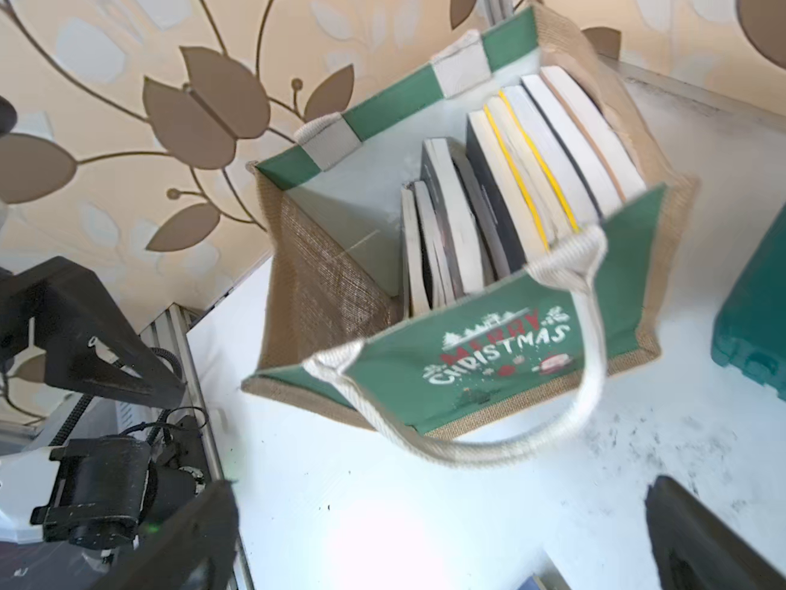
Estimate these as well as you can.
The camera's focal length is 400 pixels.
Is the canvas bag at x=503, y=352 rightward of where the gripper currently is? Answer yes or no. yes
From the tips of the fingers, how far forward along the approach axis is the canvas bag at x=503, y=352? 0.163 m
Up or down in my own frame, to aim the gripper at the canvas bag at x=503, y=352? down
